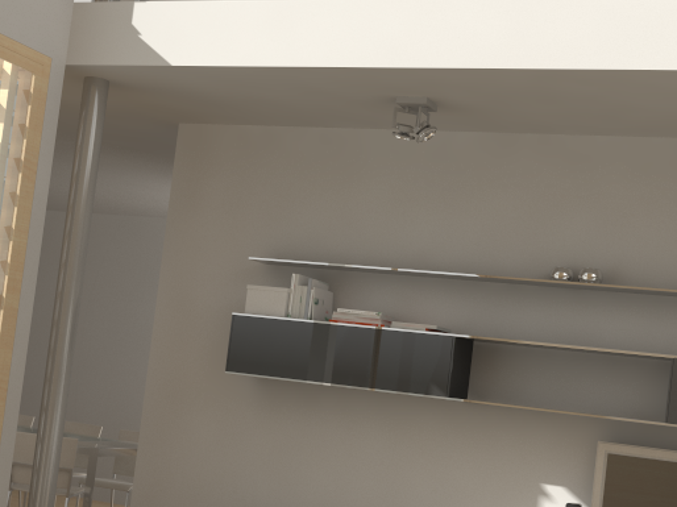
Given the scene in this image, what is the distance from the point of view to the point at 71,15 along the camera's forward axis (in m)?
5.61

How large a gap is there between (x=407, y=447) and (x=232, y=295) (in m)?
1.29

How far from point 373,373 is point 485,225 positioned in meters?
0.93

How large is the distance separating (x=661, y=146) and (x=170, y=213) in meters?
2.69

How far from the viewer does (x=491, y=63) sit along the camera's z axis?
4.74 m

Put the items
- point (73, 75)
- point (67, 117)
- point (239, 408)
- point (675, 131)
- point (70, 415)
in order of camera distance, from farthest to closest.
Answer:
1. point (70, 415)
2. point (67, 117)
3. point (239, 408)
4. point (73, 75)
5. point (675, 131)

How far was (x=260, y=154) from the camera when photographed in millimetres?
6374

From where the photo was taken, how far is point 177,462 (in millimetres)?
6305

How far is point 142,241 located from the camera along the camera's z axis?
36.5 feet

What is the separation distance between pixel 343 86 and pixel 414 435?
1.76 m

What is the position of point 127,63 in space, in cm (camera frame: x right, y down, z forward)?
(-97, -87, 545)

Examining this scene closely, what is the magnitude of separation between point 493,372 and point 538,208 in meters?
0.83

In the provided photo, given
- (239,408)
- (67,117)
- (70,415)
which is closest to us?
(239,408)

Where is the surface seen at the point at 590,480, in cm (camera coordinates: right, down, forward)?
(119, 107, 541)

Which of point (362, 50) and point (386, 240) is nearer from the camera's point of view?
point (362, 50)

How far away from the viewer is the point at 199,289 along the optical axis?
6.41 metres

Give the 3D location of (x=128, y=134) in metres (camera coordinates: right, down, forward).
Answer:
(-1.26, -0.71, 7.15)

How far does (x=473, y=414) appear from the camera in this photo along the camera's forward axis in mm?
5688

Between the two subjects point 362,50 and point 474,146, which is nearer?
point 362,50

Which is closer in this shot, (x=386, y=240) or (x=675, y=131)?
(x=675, y=131)

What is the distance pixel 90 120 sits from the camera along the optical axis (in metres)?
5.74

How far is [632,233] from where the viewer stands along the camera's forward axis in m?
5.51

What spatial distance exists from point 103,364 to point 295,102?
5987 mm
